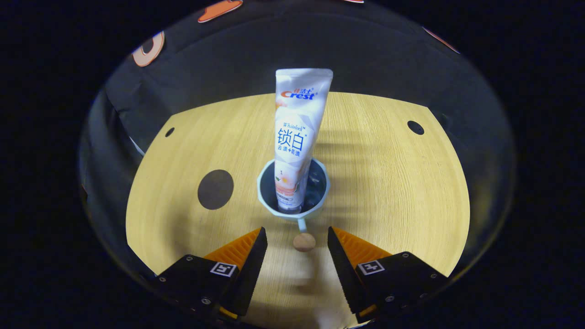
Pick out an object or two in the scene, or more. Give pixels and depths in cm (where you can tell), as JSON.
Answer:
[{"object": "coaster", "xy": [215, 189], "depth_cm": 25.6}, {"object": "toothpaste", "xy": [297, 137], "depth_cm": 10.2}, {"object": "worktop", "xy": [388, 183], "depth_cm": 21.7}, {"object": "cup", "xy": [314, 193]}]

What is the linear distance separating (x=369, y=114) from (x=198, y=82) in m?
0.516

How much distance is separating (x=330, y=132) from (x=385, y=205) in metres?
0.191

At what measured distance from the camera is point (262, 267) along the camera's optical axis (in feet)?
0.578

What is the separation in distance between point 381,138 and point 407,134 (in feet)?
0.270

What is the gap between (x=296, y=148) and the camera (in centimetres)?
10.8

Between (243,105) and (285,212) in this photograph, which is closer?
(285,212)

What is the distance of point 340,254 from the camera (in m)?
0.097

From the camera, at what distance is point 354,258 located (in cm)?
8.1

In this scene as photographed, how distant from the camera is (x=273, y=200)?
0.555 ft

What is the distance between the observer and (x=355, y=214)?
0.202 m

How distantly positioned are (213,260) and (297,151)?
0.112 metres

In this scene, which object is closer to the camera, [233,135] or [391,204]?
[391,204]

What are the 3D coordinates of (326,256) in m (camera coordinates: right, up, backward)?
(0.048, -0.148, -0.176)

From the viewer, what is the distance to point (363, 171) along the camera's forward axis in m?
0.234

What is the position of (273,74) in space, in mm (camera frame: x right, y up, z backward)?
(-53, 276, -305)

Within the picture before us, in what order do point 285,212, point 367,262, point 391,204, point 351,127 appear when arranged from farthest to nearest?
1. point 351,127
2. point 391,204
3. point 285,212
4. point 367,262

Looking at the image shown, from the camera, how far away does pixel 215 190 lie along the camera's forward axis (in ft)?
0.835
